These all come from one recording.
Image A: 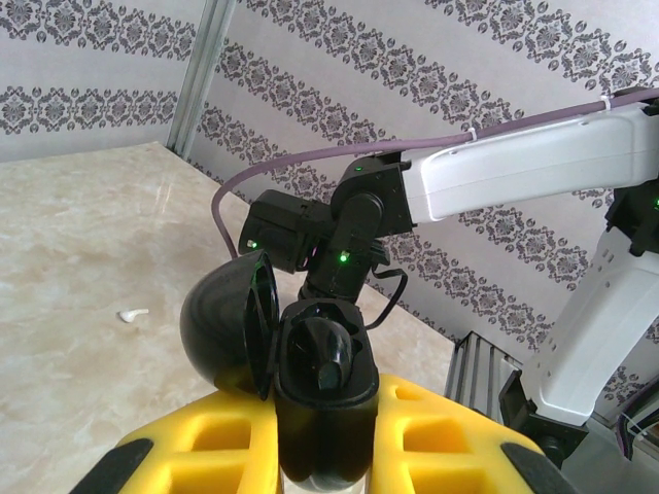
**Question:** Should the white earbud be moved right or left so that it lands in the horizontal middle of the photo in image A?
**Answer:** right

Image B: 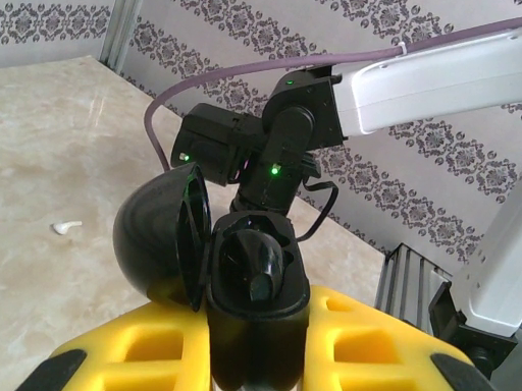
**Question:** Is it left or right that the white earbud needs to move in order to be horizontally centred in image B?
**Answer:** right

